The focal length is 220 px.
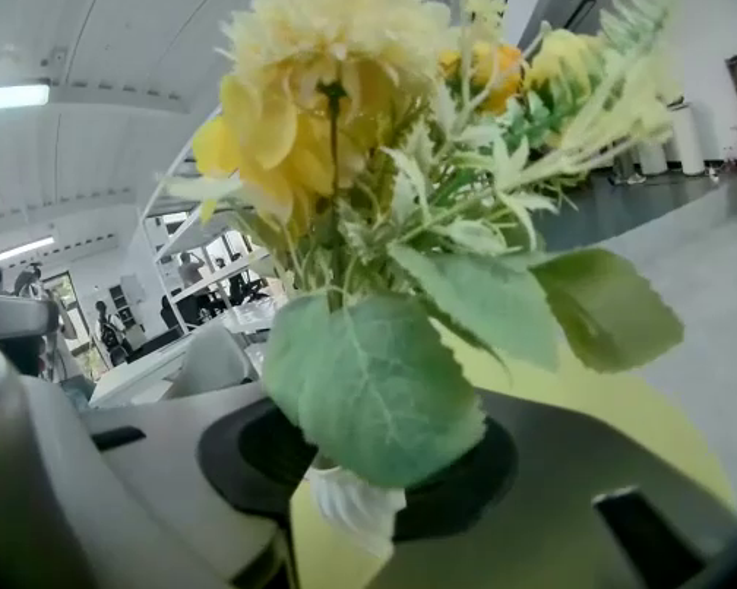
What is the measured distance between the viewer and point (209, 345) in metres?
0.828

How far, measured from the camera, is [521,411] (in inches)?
7.59

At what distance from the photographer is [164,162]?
1.817 meters

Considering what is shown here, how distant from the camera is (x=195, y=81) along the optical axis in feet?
3.688

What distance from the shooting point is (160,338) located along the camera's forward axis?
3.293 ft

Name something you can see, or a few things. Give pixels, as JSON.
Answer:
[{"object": "yellow bloom", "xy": [328, 78]}]
